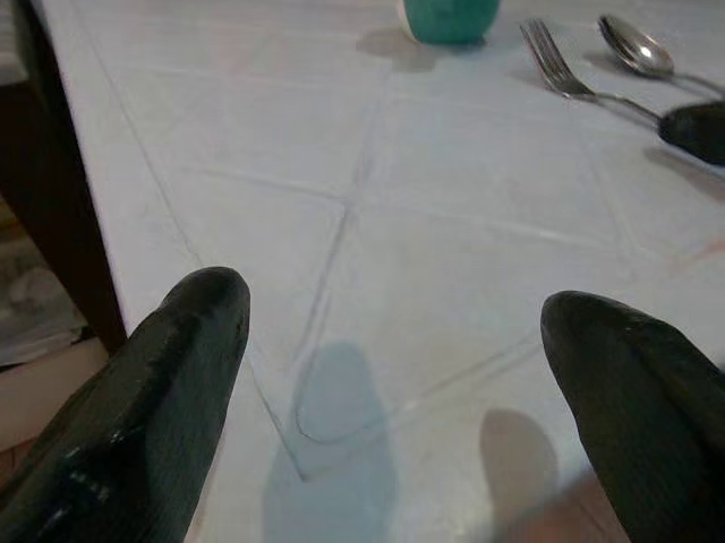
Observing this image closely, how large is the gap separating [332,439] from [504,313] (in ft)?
0.23

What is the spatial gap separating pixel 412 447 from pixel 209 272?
2.75 inches

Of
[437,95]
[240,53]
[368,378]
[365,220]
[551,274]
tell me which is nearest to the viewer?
[368,378]

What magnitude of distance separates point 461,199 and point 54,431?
0.580 ft

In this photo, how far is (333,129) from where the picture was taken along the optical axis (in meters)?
0.26

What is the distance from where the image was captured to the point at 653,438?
66 mm

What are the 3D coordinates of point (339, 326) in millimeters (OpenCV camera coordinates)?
(-9, 18, 154)

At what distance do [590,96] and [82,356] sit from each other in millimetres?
940

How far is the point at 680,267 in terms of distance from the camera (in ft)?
0.57

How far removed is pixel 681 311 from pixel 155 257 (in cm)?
19.3

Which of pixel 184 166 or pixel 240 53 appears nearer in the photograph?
pixel 184 166

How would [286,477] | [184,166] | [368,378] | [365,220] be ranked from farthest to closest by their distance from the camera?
[184,166], [365,220], [368,378], [286,477]

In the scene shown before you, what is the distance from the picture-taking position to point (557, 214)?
19.8 cm

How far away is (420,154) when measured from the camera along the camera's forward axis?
23.6 cm

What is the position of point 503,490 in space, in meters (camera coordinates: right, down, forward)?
(0.033, 0.054, 0.115)

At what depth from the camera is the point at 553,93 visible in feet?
0.94

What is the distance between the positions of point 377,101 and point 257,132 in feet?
0.26

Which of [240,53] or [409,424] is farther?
[240,53]

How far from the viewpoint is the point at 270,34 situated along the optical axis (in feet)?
1.26

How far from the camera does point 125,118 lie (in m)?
0.28

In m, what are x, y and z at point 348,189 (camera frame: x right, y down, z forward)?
(-0.009, -0.039, 0.214)

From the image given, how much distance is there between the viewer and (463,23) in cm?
33.1

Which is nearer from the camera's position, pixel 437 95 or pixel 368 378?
pixel 368 378
